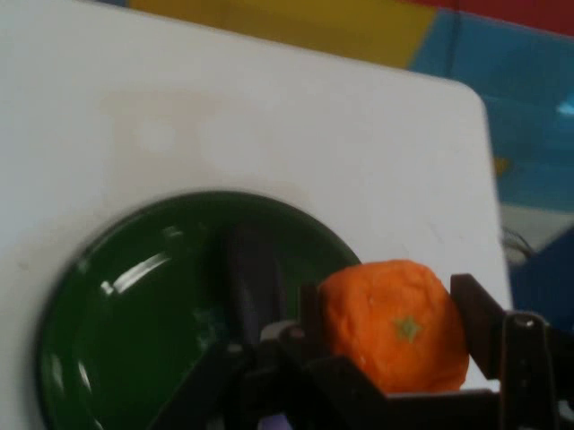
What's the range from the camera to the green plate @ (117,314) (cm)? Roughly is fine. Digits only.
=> 37
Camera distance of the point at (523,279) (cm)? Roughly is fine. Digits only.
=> 94
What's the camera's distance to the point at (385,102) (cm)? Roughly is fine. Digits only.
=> 53
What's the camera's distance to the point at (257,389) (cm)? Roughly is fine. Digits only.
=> 12
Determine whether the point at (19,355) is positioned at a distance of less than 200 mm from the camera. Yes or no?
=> no
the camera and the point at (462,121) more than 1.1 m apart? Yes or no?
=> no
